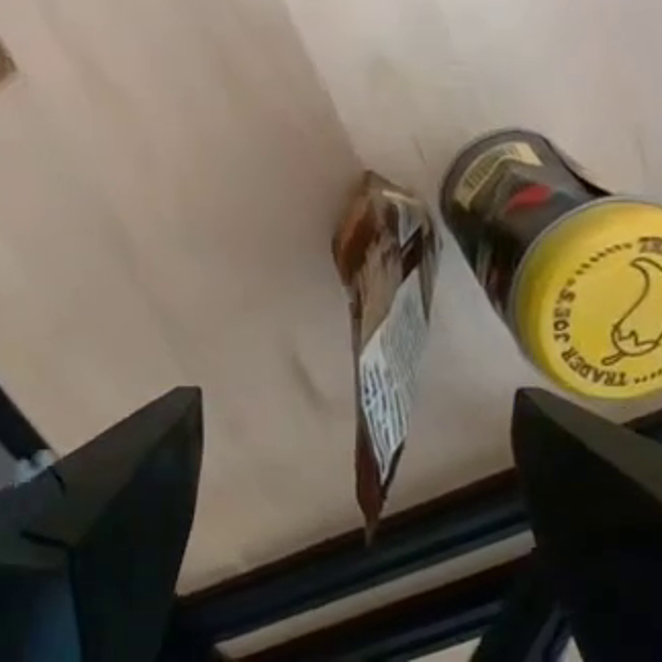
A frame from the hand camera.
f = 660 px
to get to the small brown packet @ (385, 242), which way does the gripper go and how far on each axis
(in centimetres) Positive means right and down and forward.
(+1.5, -0.2, +9.3)
